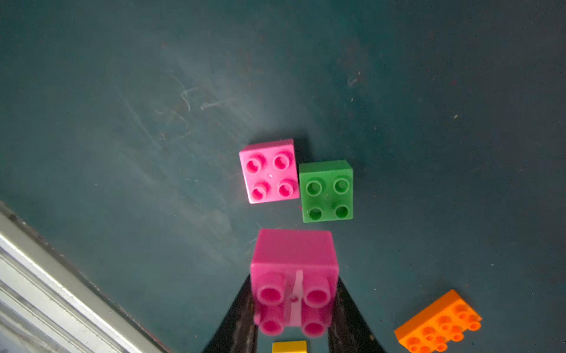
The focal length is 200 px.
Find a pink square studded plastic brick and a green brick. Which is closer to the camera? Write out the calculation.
Pink square studded plastic brick: pixel (293, 267), depth ≈ 7.3 cm
Green brick: pixel (325, 178), depth ≈ 12.2 cm
Compare the depths: 7.3 < 12.2
Answer: pink square studded plastic brick
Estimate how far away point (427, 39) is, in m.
0.12
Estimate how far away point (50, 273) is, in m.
0.17
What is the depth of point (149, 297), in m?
0.17
